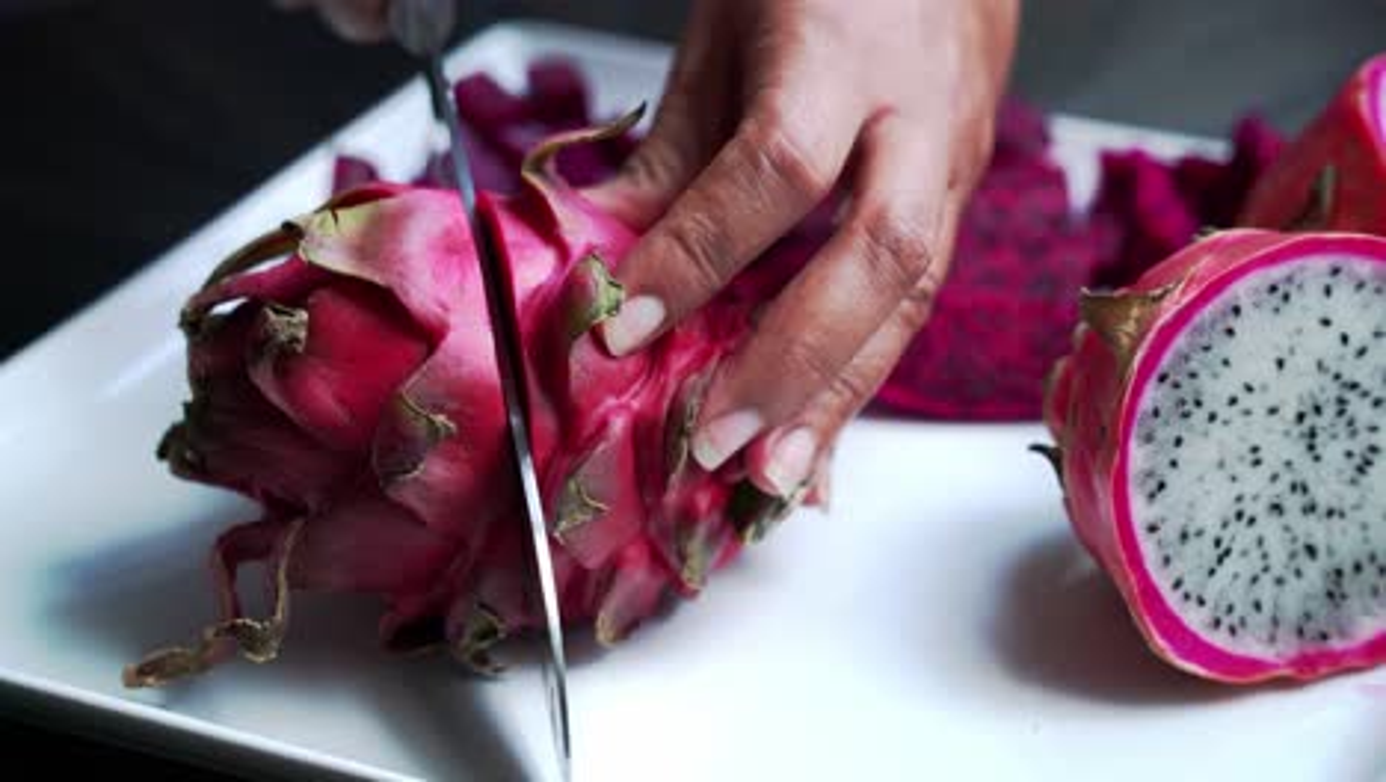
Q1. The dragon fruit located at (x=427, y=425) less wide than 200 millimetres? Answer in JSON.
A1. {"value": true}

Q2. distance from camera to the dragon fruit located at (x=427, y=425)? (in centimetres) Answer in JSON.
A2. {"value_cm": 48.4}

